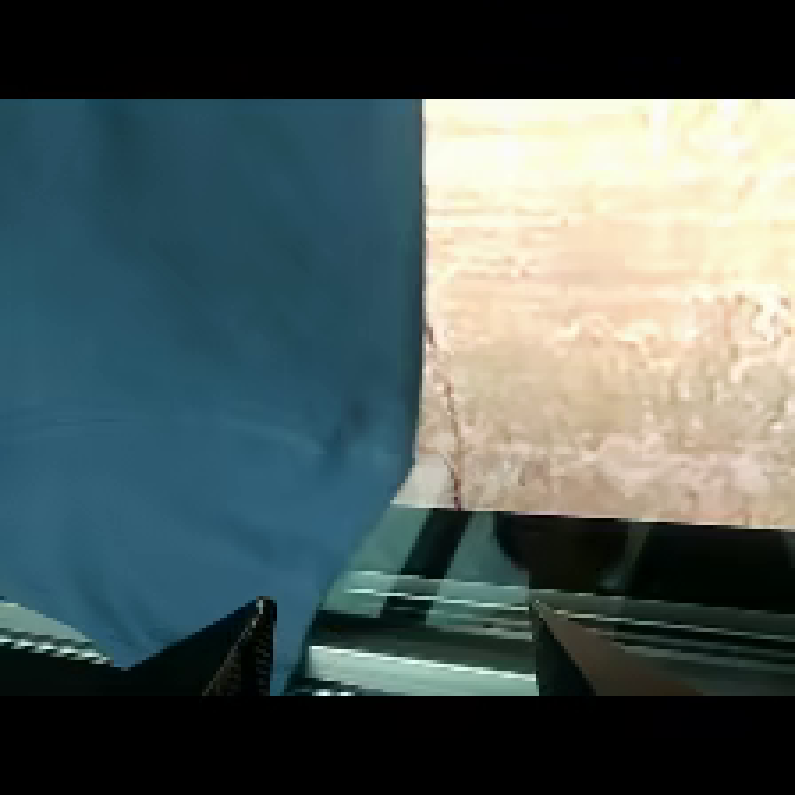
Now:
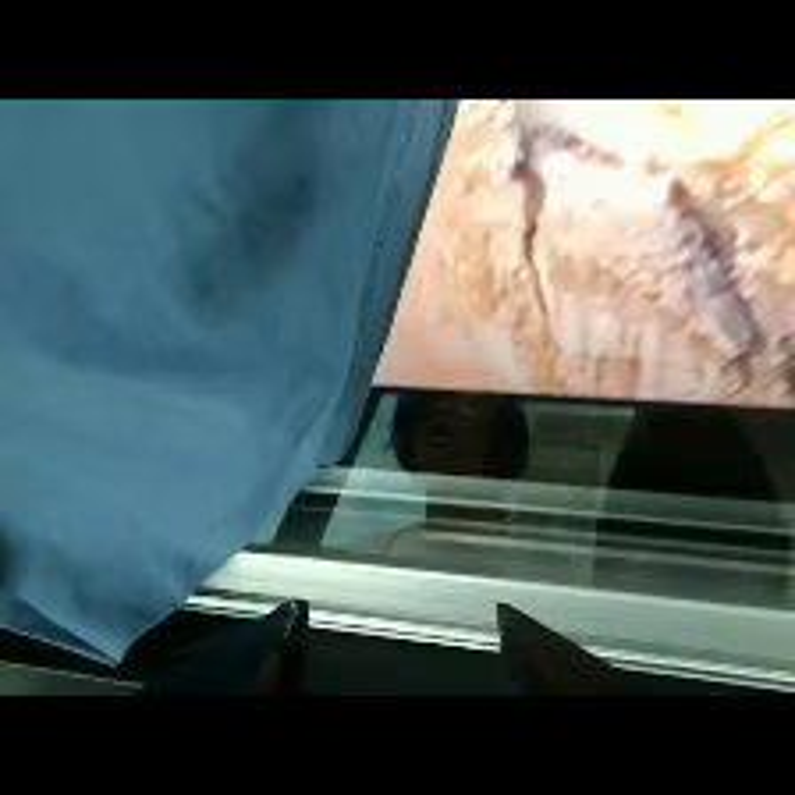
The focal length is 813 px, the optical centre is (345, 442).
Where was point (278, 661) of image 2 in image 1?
on the gripper
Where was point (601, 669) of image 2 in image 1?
on the gripper
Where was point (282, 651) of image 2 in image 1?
on the gripper
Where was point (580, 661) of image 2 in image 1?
on the gripper
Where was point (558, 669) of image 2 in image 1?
on the gripper
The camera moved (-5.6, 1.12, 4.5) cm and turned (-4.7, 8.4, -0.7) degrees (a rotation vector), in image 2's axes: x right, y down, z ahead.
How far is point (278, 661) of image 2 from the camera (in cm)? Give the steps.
Same point in image 1: it moves with the camera, so can't triangulate
Estimated depth: about 16.9 cm
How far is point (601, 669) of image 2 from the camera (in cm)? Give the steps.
Same point in image 1: it moves with the camera, so can't triangulate
Estimated depth: about 14.8 cm
